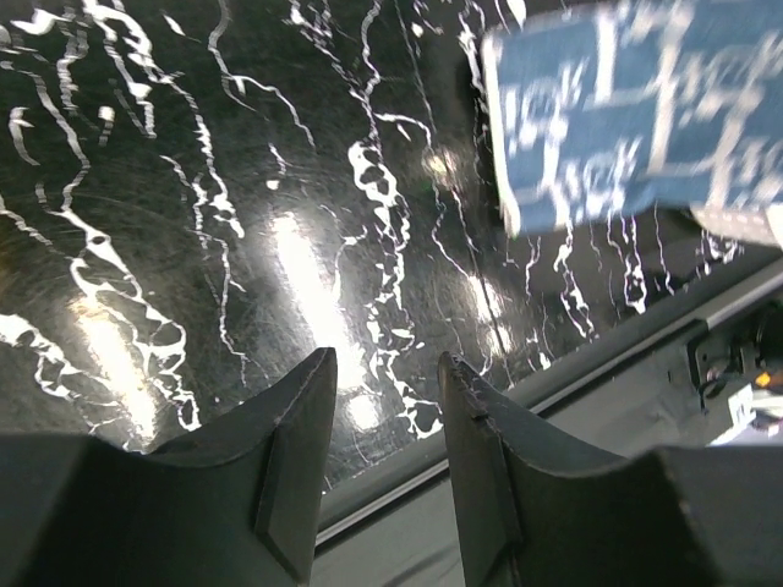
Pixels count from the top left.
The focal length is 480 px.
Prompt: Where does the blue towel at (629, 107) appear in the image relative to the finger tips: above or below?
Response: above

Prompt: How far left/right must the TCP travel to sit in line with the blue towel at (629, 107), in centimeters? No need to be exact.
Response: right by 15cm

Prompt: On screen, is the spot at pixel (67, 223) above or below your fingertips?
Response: above

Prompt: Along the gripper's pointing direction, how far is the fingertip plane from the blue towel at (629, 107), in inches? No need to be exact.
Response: about 8in

